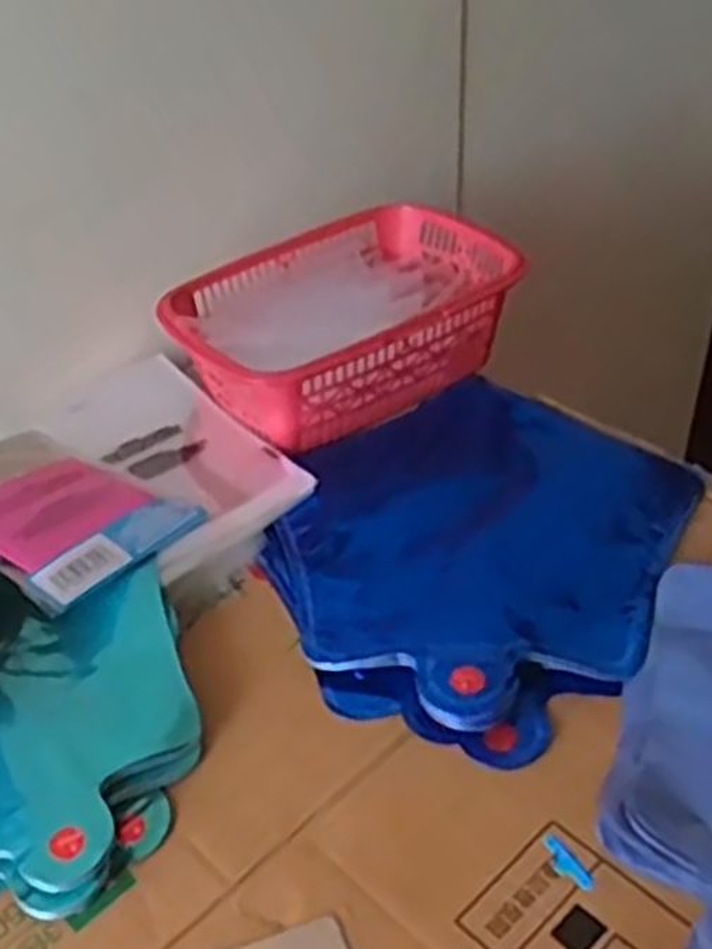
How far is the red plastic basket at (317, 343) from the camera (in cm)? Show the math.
Edges: (199, 378), (522, 253)
True size ≈ 22.0 cm
Size in pixels = sqrt((522 - 199)^2 + (378 - 253)^2) = 346 px
Focal length ≈ 1070 px
Distance = focal length * true size / size in pixels = 1070 * 22.0 / 346 = 68.0 cm
